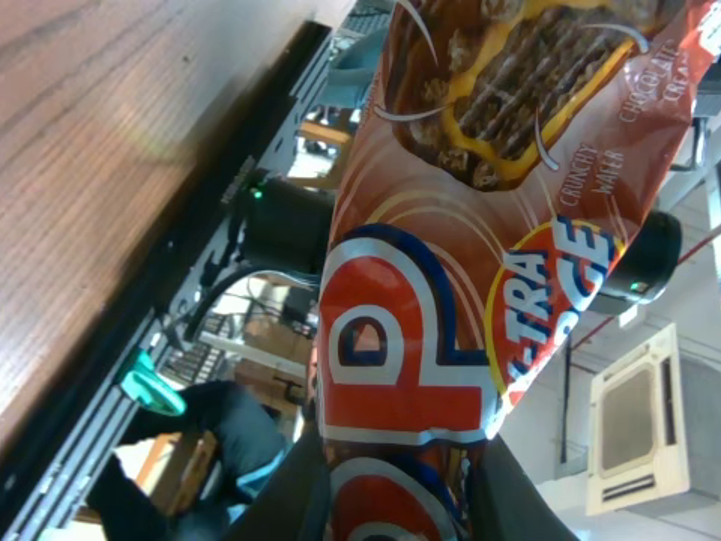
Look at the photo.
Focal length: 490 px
> What is the depth value of the spot at x=481, y=181?
3.1 inches
> Depth reading at the spot at x=173, y=96?
10.5 inches
> How far away from the viewer does the spot at x=377, y=194 sit?
3.2 inches
> Please estimate how far the spot at x=196, y=110 lies from the spot at x=235, y=101.
2.3 inches
